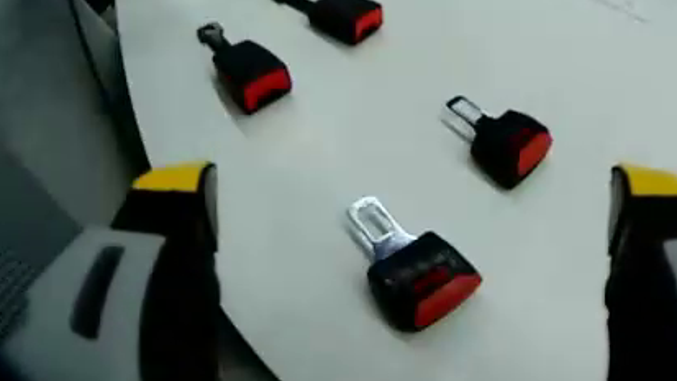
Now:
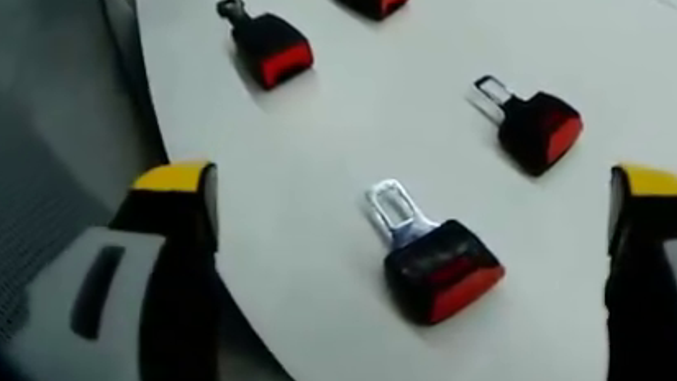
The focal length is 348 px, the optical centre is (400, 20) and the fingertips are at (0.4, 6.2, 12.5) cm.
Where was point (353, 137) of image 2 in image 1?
[332, 158]
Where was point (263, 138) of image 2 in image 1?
[246, 161]
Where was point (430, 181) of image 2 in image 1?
[407, 197]
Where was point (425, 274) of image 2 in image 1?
[406, 283]
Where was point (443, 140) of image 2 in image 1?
[418, 158]
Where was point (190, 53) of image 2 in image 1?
[172, 76]
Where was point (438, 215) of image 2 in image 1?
[416, 229]
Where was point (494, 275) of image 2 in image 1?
[472, 283]
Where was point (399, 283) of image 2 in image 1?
[382, 292]
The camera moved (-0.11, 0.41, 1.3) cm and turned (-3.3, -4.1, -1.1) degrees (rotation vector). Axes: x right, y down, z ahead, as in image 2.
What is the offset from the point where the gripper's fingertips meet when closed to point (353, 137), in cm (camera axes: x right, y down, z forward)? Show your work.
Match in image 1: (332, 158)
Lens distortion: small
With the camera's turn undone = (332, 158) rotated by (3.3, 4.1, 1.1) degrees = (356, 133)
Shift in y = 133 − 137 = -4 px, too small to triangulate
Depth ≈ 23.0 cm
Right of the camera ≈ -3.2 cm
Down from the camera ≈ 8.1 cm
From the fingertips = (right, down, depth) − fingertips = (-3.2, 8.1, 23.0) − (0.4, 6.2, 12.5) = (-3.6, 1.9, 10.5) cm
Would the fingertips close on that exact spot? no
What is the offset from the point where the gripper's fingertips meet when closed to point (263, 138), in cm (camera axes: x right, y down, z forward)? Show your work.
Match in image 1: (246, 161)
Lens distortion: too large to triangulate
Depth ≈ 22.1 cm
Right of the camera ≈ -9.6 cm
Down from the camera ≈ 8.3 cm
From the fingertips = (right, down, depth) − fingertips = (-9.6, 8.3, 22.1) − (0.4, 6.2, 12.5) = (-10.0, 2.1, 9.6) cm
Would the fingertips close on that exact spot? no
